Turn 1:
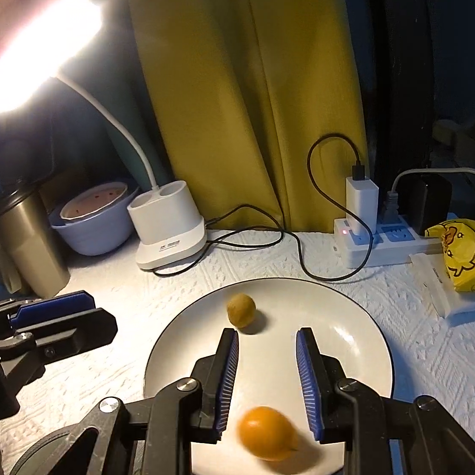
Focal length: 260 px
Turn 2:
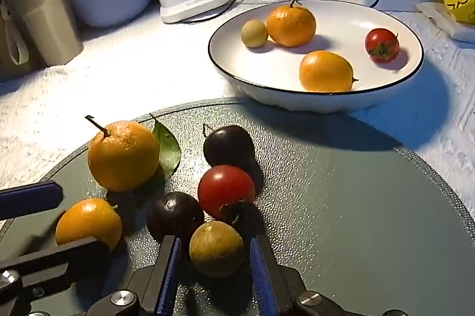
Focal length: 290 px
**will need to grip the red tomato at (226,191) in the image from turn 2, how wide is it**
1.0 inches

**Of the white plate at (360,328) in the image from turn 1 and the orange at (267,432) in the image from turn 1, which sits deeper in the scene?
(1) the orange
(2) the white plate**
(2)

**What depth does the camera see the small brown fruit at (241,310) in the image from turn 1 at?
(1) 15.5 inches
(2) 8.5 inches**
(2)

